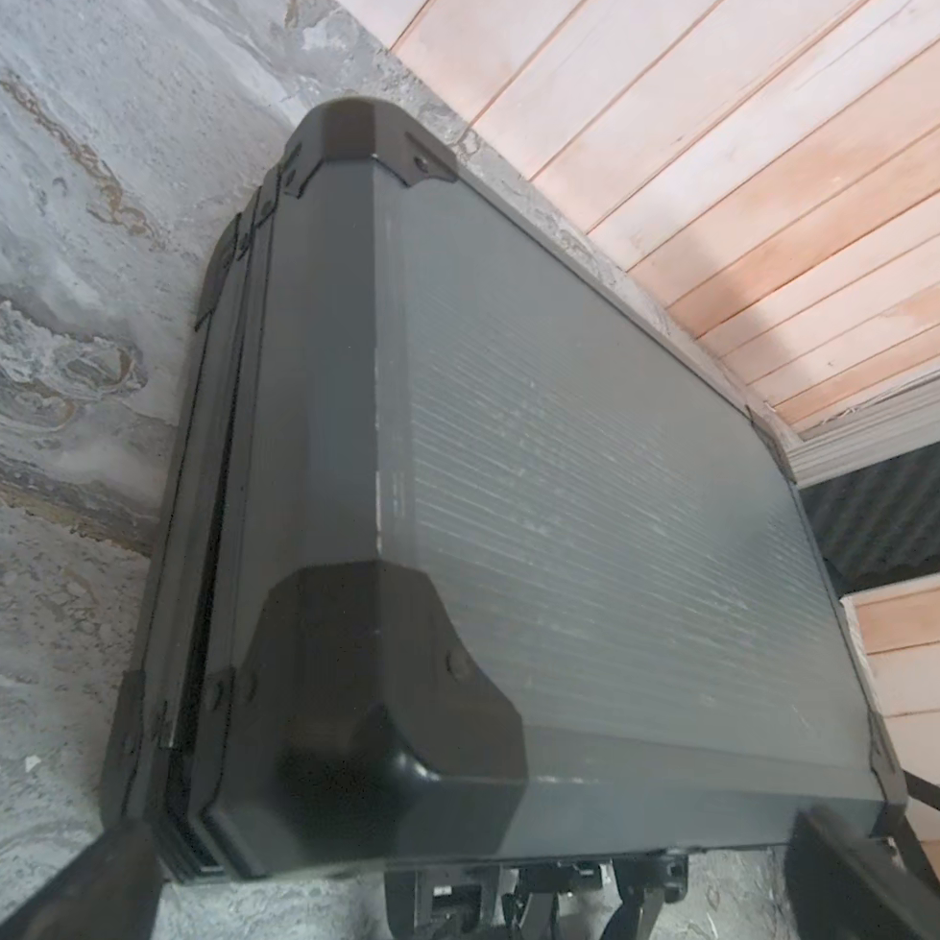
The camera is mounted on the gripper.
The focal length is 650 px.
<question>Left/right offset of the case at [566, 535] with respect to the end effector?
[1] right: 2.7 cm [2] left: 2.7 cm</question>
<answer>[1]</answer>
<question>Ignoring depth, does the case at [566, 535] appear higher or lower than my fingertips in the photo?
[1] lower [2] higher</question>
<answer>[2]</answer>
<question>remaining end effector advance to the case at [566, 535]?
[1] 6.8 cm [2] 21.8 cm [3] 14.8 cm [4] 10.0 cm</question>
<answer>[4]</answer>
